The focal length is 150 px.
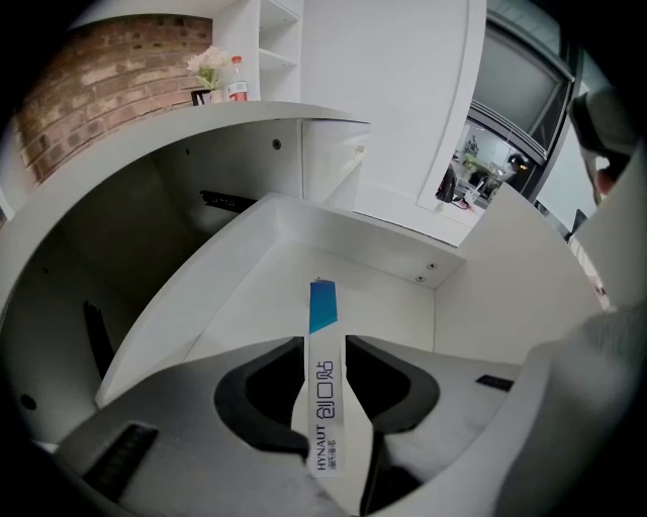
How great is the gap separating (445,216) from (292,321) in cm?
126.8

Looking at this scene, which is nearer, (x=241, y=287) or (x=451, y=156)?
(x=241, y=287)

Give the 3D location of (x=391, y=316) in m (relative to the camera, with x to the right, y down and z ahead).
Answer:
(0.092, 0.080, 0.189)

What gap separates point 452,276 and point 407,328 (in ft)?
0.330

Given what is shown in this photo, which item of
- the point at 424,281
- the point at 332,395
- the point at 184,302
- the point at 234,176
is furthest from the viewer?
the point at 234,176

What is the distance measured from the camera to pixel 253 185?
0.244 m

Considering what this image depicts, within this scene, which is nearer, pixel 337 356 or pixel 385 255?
pixel 337 356

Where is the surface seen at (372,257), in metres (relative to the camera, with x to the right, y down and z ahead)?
(0.074, 0.000, 0.224)

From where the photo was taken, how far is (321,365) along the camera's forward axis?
8.2cm

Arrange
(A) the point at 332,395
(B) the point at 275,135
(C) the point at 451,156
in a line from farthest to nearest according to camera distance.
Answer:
(C) the point at 451,156
(B) the point at 275,135
(A) the point at 332,395

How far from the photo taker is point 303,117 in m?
0.141

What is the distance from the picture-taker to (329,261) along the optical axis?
240mm

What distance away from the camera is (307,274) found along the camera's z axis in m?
0.223

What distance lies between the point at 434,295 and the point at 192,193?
24.07 inches

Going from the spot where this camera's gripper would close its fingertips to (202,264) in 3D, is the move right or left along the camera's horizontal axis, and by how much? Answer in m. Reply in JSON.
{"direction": "left", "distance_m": 0.135}

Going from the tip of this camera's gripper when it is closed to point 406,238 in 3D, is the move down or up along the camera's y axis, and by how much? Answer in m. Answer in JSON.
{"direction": "up", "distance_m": 0.078}

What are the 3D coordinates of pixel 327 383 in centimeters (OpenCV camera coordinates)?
(0.2, 7.7, 7.8)

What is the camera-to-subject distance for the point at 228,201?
0.296m

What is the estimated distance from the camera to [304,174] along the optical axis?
0.204m

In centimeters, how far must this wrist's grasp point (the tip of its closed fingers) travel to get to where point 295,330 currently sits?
8.3

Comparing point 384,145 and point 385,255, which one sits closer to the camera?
point 385,255

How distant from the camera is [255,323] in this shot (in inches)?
6.77

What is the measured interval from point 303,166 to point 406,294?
24.2 cm

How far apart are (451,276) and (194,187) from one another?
1.918ft

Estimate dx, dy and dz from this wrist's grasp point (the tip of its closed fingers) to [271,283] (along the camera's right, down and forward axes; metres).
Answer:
(-0.083, -0.017, 0.100)

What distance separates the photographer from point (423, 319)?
0.612 ft

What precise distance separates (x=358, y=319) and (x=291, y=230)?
6.85 inches
